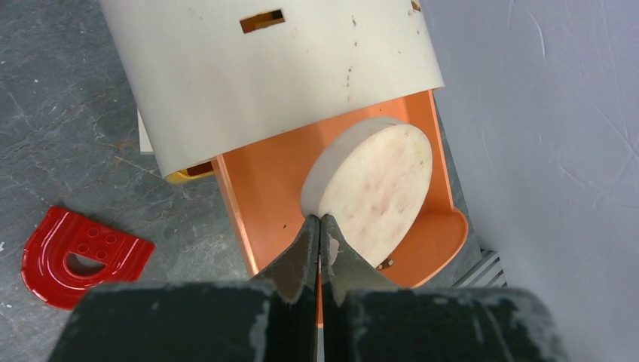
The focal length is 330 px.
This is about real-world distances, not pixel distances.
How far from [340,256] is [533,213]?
0.588m

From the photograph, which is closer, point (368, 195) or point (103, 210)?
point (368, 195)

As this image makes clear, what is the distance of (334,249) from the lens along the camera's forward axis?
0.329 feet

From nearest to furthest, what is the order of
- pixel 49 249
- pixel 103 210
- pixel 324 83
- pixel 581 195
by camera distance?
pixel 324 83, pixel 49 249, pixel 103 210, pixel 581 195

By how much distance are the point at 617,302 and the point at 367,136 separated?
24.01 inches

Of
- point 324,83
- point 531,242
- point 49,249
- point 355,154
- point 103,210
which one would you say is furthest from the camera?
point 531,242

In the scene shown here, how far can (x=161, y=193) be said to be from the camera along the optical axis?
35.2 cm

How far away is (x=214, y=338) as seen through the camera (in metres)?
0.030

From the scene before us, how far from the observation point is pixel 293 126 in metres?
0.166

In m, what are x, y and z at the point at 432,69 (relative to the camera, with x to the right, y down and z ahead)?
(0.072, -0.075, 0.217)

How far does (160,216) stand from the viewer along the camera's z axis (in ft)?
1.152

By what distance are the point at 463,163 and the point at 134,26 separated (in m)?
0.593

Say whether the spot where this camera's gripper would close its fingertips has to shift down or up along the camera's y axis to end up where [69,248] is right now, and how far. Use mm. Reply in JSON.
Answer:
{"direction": "down", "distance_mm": 42}

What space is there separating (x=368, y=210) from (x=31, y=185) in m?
0.323

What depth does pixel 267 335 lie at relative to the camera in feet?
0.109

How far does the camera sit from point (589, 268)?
1.705 feet

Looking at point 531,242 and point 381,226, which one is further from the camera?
point 531,242

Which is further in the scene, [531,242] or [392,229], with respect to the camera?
[531,242]

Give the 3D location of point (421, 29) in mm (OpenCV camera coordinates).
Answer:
(64, -101, 214)

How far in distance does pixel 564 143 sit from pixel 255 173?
485 millimetres

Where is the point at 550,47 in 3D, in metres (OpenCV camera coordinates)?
(0.313, -0.187, 0.446)

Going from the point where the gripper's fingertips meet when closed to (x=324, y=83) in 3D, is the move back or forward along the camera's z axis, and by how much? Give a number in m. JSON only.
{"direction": "forward", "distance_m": 0.019}

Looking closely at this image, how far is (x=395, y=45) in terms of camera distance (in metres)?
0.191

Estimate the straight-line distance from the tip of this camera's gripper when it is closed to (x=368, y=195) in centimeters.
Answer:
2.7

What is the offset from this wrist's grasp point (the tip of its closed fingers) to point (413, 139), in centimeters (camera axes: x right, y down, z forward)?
(4.6, -4.0, 1.3)

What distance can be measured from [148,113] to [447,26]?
52.7 cm

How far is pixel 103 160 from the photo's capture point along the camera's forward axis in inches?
12.84
